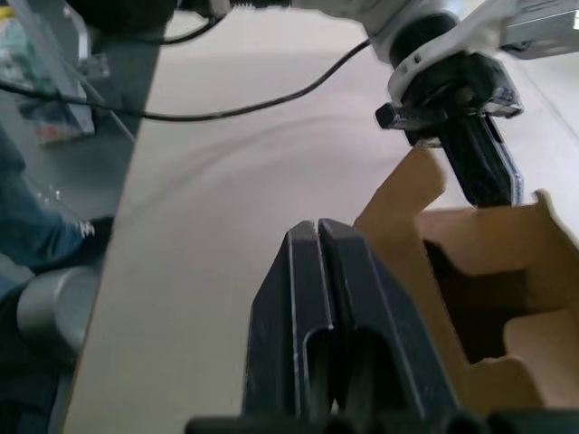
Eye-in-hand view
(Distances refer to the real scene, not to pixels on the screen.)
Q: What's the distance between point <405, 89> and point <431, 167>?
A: 13.2 centimetres
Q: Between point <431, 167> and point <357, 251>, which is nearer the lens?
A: Point <357, 251>
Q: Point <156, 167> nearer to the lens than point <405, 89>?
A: No
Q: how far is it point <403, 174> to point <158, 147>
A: 24.0 centimetres
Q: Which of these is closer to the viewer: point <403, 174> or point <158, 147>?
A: Point <403, 174>
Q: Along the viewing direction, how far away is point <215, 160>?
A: 29.0 centimetres
